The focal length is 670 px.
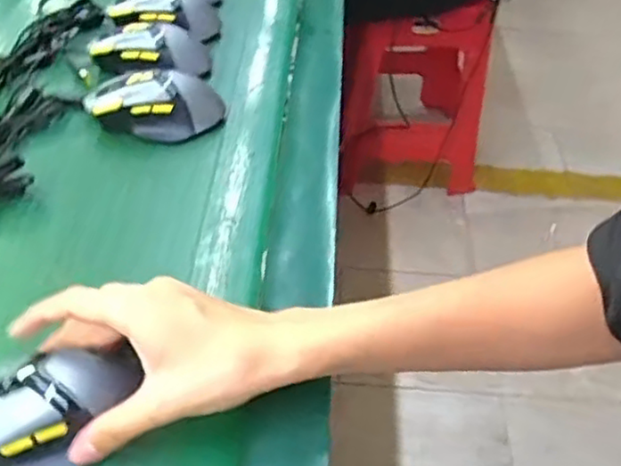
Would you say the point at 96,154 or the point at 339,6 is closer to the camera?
the point at 96,154

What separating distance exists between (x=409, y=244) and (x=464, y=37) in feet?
1.478

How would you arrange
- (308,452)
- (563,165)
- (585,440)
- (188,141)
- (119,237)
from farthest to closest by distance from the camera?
1. (563,165)
2. (585,440)
3. (188,141)
4. (119,237)
5. (308,452)

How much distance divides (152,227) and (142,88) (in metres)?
0.125

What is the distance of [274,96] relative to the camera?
64.7cm

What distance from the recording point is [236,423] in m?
0.386

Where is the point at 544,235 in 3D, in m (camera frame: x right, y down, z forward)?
(0.542, 0.006, 1.546)

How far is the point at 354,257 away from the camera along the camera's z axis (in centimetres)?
142.1

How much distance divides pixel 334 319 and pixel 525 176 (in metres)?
1.465

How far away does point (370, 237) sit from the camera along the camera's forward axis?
147.0 centimetres

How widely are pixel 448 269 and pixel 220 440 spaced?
112.7cm

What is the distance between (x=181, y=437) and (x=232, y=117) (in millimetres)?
323

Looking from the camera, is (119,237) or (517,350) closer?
(517,350)

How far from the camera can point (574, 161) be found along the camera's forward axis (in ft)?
5.676

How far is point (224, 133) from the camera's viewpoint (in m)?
0.600

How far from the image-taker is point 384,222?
150.4 centimetres

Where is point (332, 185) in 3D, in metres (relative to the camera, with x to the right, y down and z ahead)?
(0.018, -0.038, 0.538)

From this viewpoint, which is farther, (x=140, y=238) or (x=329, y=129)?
(x=329, y=129)

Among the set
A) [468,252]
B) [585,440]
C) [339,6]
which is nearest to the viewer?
[339,6]

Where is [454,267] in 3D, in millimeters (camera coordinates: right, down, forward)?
(315, 76, 1460)

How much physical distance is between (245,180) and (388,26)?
2.836 feet

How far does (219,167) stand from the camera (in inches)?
22.44

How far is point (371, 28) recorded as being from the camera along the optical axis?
1.315 meters
